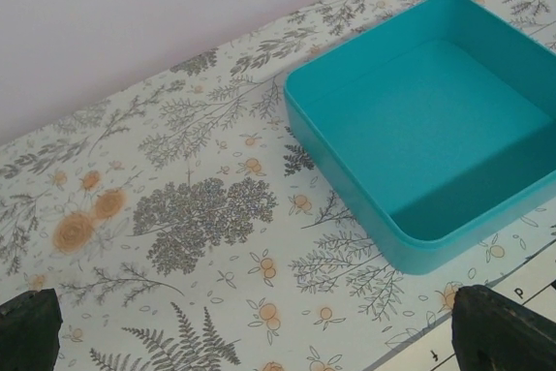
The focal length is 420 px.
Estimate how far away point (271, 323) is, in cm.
30.7
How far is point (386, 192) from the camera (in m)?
0.34
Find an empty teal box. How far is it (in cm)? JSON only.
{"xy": [454, 122], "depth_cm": 36.2}
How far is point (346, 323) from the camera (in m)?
0.30
